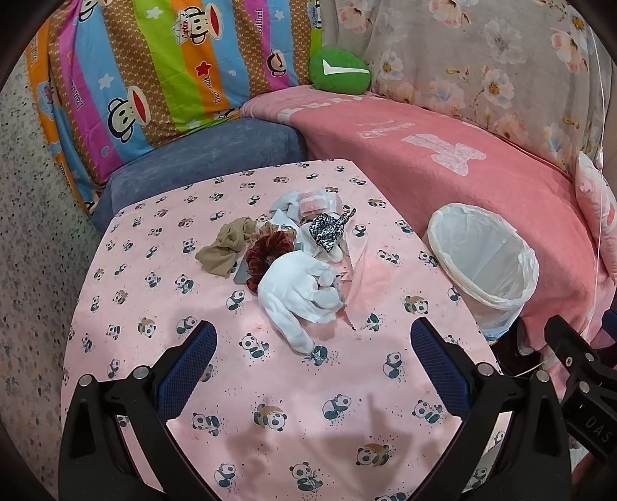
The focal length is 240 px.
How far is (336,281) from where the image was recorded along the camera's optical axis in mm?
243

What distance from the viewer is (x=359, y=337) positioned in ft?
0.87

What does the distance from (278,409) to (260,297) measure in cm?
13.0

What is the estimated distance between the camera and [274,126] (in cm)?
81.5

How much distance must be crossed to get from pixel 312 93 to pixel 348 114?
0.42 metres

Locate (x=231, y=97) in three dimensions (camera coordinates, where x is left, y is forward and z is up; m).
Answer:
(0.376, 0.872, 0.708)

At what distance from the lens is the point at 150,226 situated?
1.385 feet

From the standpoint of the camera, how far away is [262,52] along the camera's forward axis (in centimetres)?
78.6

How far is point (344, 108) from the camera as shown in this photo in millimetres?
803

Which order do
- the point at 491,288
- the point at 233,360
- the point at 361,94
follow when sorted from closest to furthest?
the point at 233,360, the point at 491,288, the point at 361,94

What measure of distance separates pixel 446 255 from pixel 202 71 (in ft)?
3.44

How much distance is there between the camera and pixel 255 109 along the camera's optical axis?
911mm

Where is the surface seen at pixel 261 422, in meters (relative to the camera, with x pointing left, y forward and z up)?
(0.054, 0.196, -0.177)

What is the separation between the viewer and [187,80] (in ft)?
2.15

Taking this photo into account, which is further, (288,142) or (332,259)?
(288,142)

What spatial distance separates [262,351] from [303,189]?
1.095 feet

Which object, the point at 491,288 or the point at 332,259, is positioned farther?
the point at 491,288
